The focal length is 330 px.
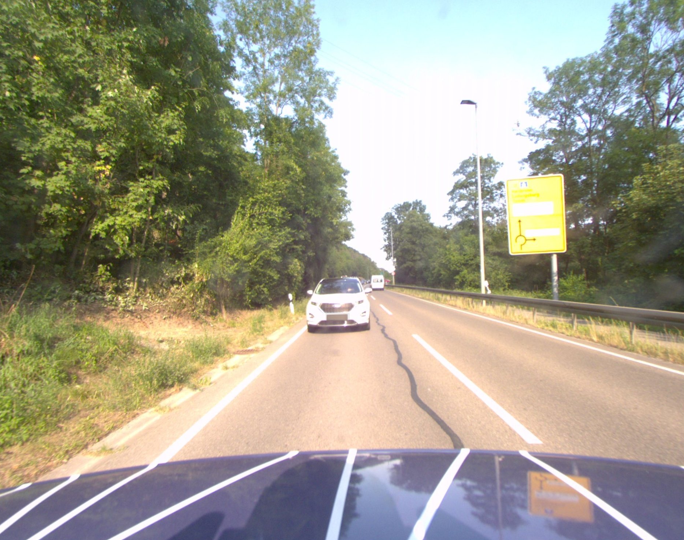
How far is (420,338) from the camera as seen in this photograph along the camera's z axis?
8835mm

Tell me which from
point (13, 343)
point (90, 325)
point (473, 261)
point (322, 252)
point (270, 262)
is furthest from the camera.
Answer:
point (322, 252)

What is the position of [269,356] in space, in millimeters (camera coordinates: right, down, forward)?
(-1647, 1985, 7552)

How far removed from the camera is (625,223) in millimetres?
11531

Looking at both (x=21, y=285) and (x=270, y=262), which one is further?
(x=270, y=262)

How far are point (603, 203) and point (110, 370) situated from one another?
31694mm

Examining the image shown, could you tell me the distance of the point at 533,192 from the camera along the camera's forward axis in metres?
14.3

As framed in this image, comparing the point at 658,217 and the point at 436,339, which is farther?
the point at 658,217

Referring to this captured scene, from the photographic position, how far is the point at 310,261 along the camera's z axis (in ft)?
82.1

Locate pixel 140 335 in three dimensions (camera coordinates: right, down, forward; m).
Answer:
(-5.43, 1.81, 9.14)

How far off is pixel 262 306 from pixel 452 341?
9.59 m

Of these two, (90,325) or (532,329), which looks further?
(532,329)

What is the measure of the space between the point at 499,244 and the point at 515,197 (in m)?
18.1

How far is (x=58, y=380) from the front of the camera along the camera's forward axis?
502cm

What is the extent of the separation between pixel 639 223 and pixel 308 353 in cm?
1072

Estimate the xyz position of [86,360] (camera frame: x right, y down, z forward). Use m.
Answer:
(-4.29, 1.52, 5.69)

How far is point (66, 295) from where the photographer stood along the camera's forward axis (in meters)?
8.49

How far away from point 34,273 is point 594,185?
28266mm

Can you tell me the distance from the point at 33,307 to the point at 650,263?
16.8 m

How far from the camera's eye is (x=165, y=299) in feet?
33.3

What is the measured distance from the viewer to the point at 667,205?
926 cm

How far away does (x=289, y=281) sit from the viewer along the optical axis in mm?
19607

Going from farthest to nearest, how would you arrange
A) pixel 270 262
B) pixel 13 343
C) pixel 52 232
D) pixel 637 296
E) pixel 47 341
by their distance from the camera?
pixel 270 262 → pixel 637 296 → pixel 52 232 → pixel 47 341 → pixel 13 343
